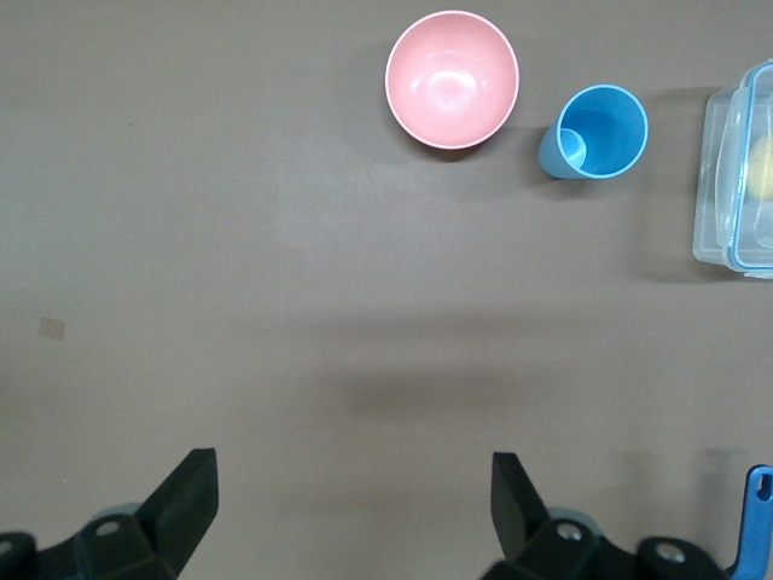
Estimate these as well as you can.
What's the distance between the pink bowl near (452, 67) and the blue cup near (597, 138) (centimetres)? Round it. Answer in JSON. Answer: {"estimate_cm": 17}
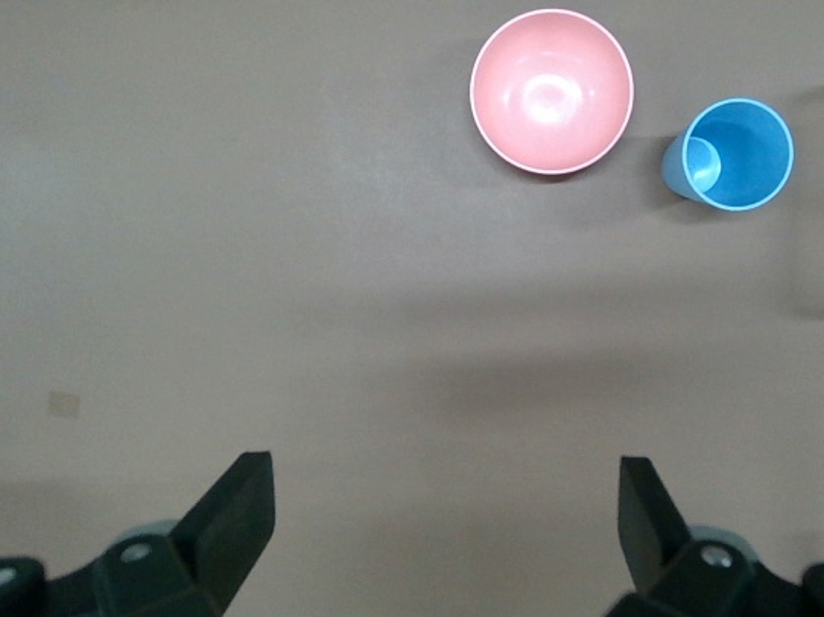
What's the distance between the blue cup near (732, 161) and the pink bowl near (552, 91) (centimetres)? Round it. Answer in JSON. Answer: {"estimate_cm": 17}
